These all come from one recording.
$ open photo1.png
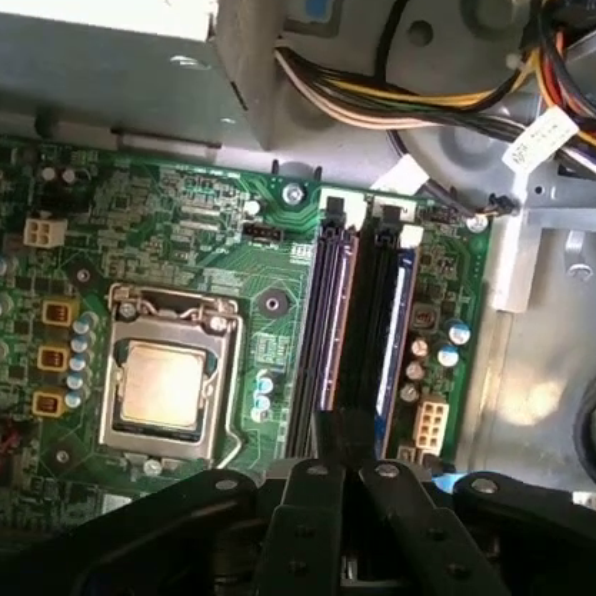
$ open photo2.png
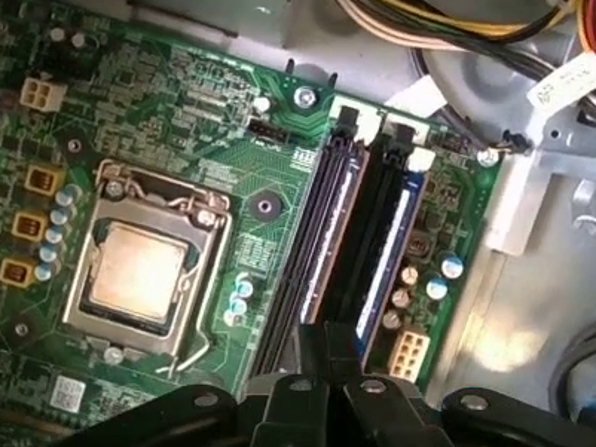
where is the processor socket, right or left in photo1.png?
Left.

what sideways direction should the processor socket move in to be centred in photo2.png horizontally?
Right.

